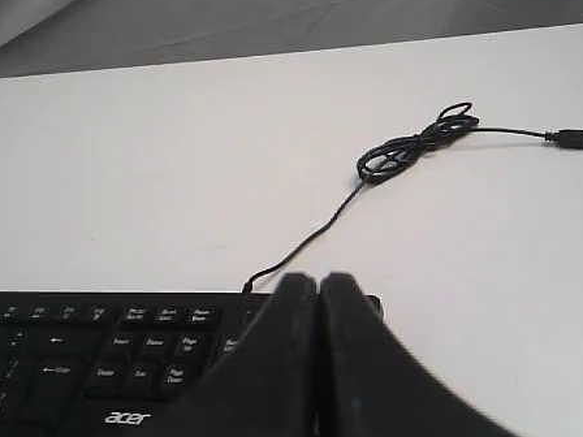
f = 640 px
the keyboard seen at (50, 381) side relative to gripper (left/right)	left
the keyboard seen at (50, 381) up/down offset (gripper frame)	14.3 cm down
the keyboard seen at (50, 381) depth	33.1 cm
